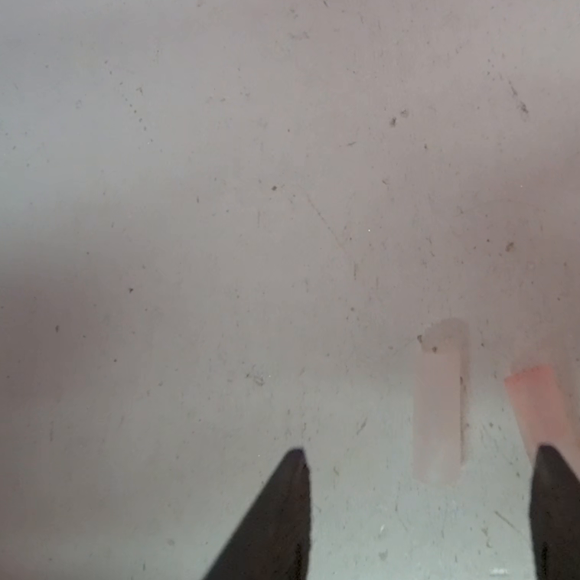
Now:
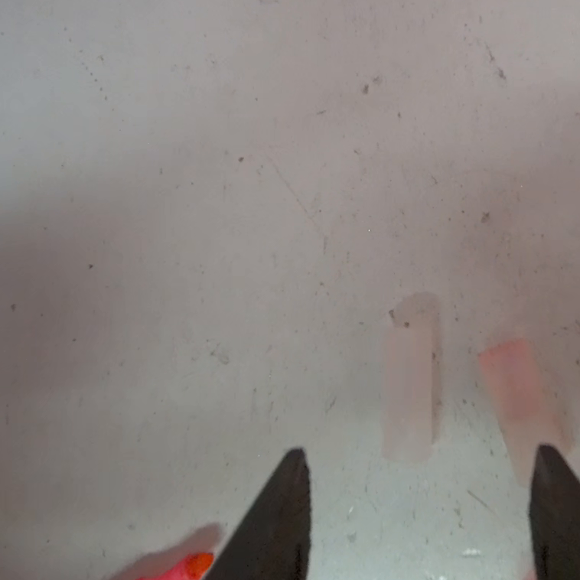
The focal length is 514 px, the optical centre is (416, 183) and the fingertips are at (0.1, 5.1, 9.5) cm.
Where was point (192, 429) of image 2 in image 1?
[229, 448]
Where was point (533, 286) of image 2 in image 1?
[557, 313]
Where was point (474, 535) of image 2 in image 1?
[501, 554]
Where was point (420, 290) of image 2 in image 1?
[448, 316]
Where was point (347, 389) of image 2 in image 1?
[377, 411]
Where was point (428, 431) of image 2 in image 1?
[457, 453]
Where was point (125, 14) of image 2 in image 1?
[162, 48]
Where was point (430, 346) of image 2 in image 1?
[457, 370]
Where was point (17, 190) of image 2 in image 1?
[61, 216]
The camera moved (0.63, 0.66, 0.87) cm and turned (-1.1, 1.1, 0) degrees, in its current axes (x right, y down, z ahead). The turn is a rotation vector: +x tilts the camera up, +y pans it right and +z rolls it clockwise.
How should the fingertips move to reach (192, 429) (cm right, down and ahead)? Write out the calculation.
Match in image 1: (229, 448)
Lens distortion: small
With the camera's turn undone = (229, 448) rotated by (1.1, -1.1, 0) degrees = (220, 437)
Shift in x = 220 - 192 = 28 px
Pixels from centre = 220 - 416 = -196 px
Depth = (focal length * move right - pixels from centre * move ahead) / shift = (514 * 0.63 - (-196) * 0.87) / 28 = (323.82 - (-170.52)) / 28 = 494.34 / 28 = 17.7 cm
Right of the camera ≈ -7.7 cm
Down from the camera ≈ 7.9 cm
From the fingertips = (right, down, depth) - fingertips = (-7.7, 7.9, 17.7) - (0.1, 5.1, 9.5) = (-7.8, 2.8, 8.2) cm
Would the fingertips close on that exact spot? no
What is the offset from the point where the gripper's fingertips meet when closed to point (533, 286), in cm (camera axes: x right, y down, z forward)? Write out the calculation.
Match in image 1: (557, 313)
Lens distortion: small, but non-square pixels can throw off triangulation
Estimated depth ≈ 16.9 cm
Right of the camera ≈ 3.9 cm
Down from the camera ≈ 3.2 cm
From the fingertips = (right, down, depth) - fingertips = (3.9, 3.2, 16.9) - (0.1, 5.1, 9.5) = (3.8, -1.9, 7.4) cm
Would the fingertips close on that exact spot? no
